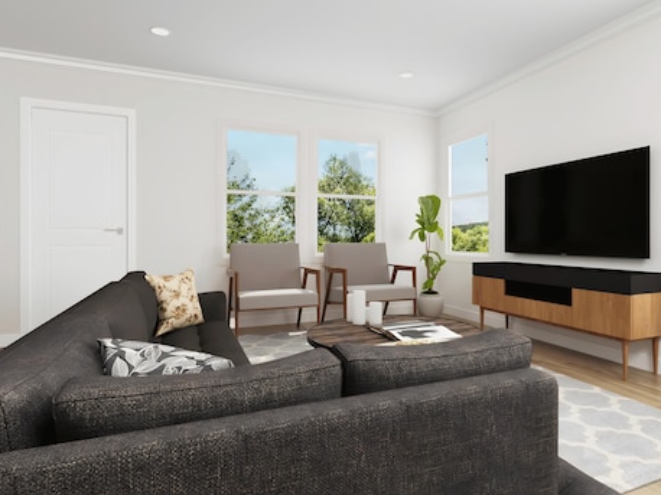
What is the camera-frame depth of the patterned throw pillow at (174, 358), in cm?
116.7
